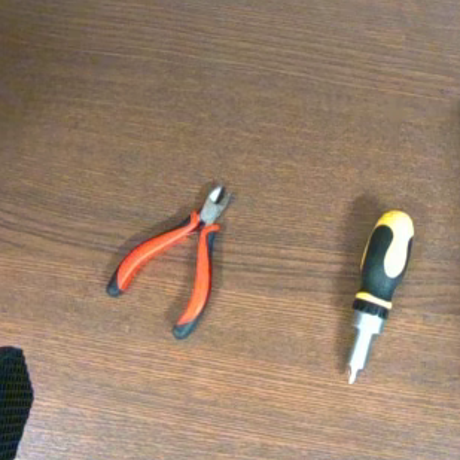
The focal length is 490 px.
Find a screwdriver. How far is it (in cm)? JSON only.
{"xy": [386, 253], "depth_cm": 32.4}
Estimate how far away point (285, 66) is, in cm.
39.8
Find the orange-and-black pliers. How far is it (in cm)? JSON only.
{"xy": [201, 221], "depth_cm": 34.9}
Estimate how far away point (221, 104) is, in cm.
38.7
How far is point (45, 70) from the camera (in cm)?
39.4
